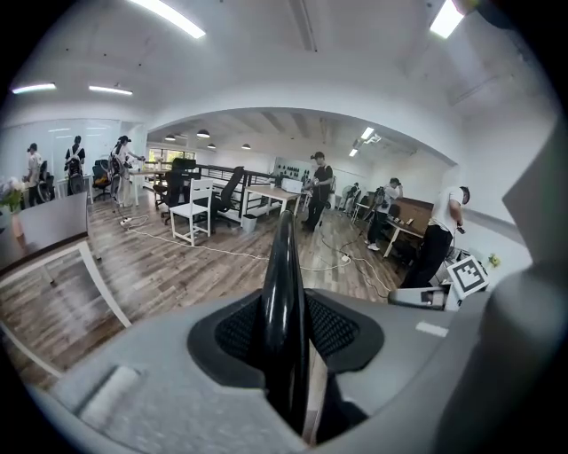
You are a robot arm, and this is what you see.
> Guess how far the spot at (186, 223) is from the lens.
7.1 feet
> Distance of the spot at (220, 285) from the lens?
3.9 feet
> So which is further, the spot at (241, 276) or the spot at (226, 217)?
the spot at (226, 217)
> Depth of the spot at (381, 170) from the viewer?
15.0 feet
> From the camera, how far is the spot at (250, 246)?
6.3 feet
